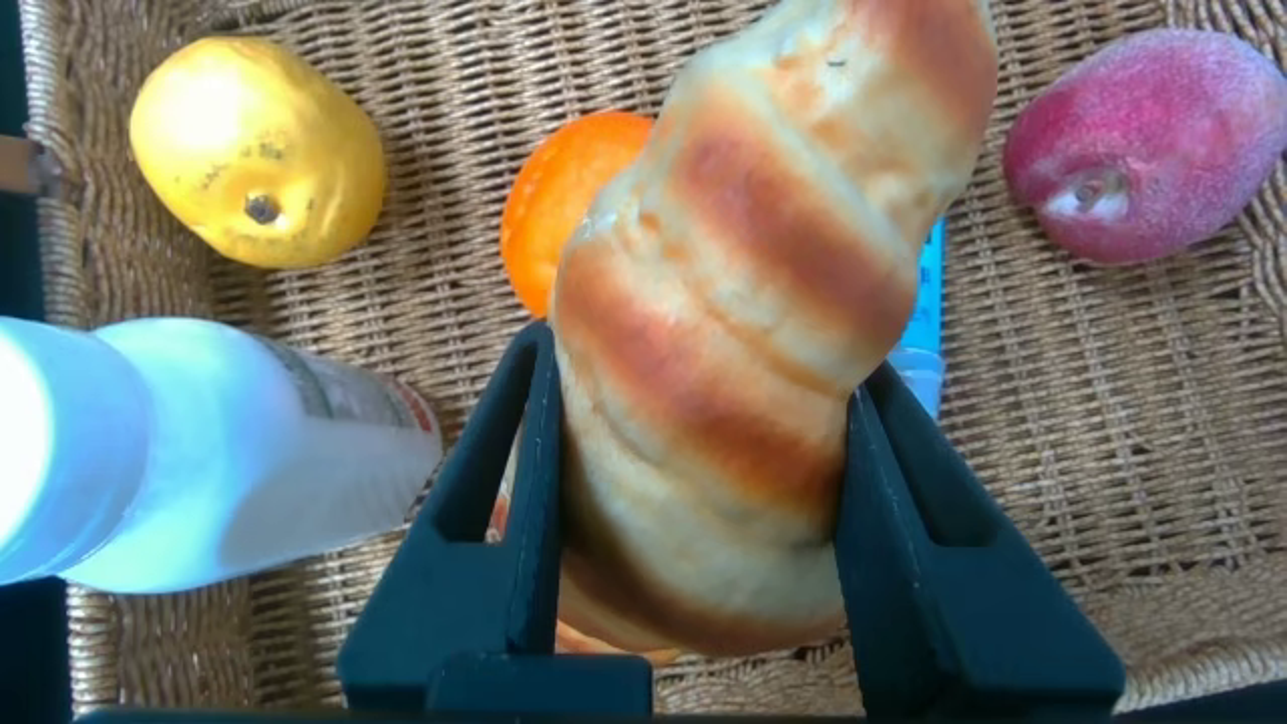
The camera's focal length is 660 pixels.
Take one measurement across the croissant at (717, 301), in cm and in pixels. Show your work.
Physical span ≈ 5.0 cm
Endpoints: (562, 257), (889, 350)
Span in the image = √((889 − 562)² + (350 − 257)²) = 340 px
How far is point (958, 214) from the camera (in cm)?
24.7
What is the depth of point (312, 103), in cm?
19.8
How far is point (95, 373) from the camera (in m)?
0.102
